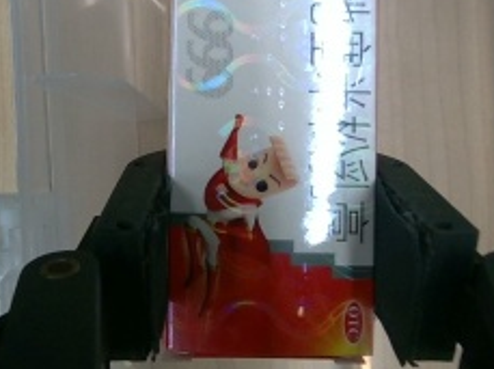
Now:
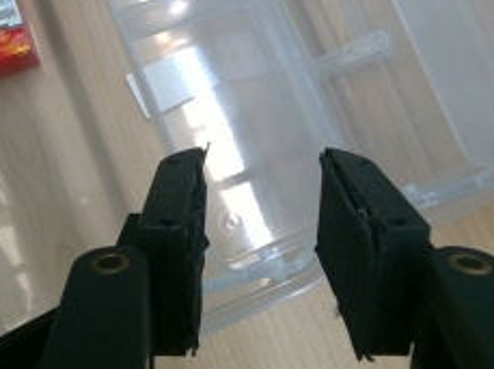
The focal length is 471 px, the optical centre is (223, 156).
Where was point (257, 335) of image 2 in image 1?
out of view
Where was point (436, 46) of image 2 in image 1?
out of view
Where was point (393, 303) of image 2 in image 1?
on the gripper
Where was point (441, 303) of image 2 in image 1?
on the gripper
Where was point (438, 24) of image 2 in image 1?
out of view
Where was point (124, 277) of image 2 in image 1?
on the gripper
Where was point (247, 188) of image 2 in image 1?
out of view
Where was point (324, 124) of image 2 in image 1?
out of view
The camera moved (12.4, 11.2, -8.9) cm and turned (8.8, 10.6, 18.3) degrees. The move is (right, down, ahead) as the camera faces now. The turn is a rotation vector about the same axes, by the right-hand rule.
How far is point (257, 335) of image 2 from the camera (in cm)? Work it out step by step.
Same point in image 1: out of view, so can't triangulate
Depth: about 28.4 cm
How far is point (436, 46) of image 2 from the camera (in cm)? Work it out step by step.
Same point in image 1: out of view, so can't triangulate
Depth: about 33.4 cm
